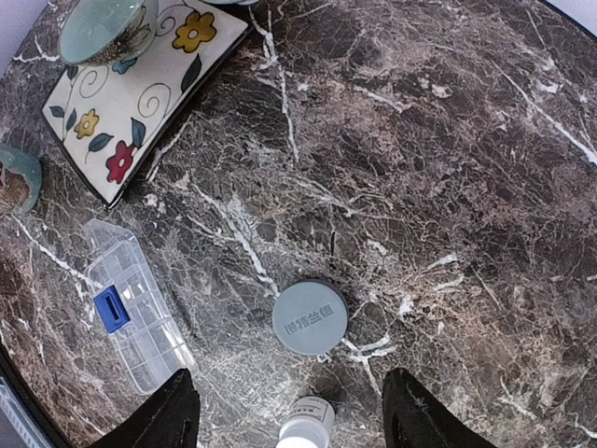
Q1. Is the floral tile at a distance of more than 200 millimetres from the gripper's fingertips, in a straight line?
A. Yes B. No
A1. A.

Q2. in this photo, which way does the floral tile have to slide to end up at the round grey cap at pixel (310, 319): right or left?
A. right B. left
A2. A.

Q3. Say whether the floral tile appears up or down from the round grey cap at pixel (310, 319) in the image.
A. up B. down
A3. A.

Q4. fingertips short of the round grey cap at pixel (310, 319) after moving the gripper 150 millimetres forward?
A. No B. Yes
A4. A.

